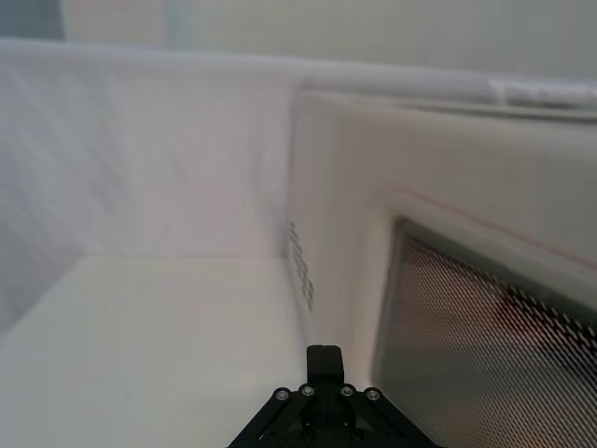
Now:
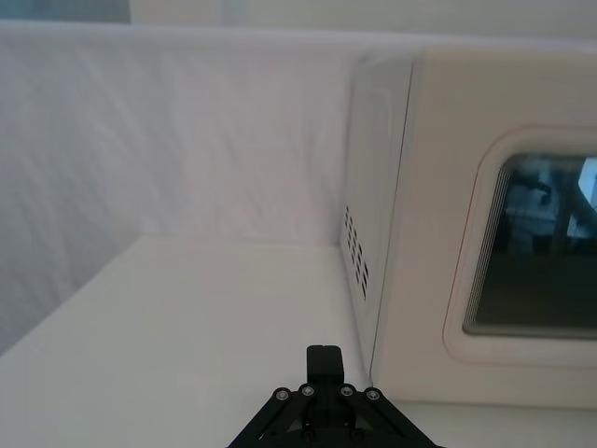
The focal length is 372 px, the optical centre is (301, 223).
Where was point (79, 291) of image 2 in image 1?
[21, 320]
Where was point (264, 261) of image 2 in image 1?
[214, 277]
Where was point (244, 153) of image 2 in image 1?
[191, 172]
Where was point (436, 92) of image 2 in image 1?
[364, 142]
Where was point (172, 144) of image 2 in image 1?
[116, 163]
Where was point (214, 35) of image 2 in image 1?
[157, 57]
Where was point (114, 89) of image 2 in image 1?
[52, 108]
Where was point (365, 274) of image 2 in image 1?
[310, 291]
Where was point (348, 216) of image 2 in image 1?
[293, 231]
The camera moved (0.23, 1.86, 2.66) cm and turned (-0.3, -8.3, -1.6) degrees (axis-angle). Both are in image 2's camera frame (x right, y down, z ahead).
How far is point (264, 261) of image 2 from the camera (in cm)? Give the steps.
Same point in image 1: (214, 277)
Lens distortion: small
Without the rotation = (214, 277) rotated by (0.3, 8.3, 1.6) degrees = (268, 272)
Parallax in y = 272 − 261 = 11 px
Pixels from centre = 272 − 223 = 49 px
Depth = (focal length × move down − pixels from centre × move ahead) ÷ parallax = (372 × 1.86 − 49 × 2.66) ÷ 11 = (691.92 − 130.34) ÷ 11 = 561.58 ÷ 11 = 51.1 cm
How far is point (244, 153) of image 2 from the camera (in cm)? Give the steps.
Same point in image 1: (191, 172)
Lens distortion: small
Without the rotation = (191, 172) rotated by (0.3, 8.3, 1.6) degrees = (249, 169)
Parallax in y = 169 − 153 = 16 px
Pixels from centre = 169 − 223 = -54 px
Depth = (focal length × move down − pixels from centre × move ahead) ÷ parallax = (372 × 1.86 − (-54) × 2.66) ÷ 16 = (691.92 − (-143.64)) ÷ 16 = 835.56 ÷ 16 = 52.2 cm
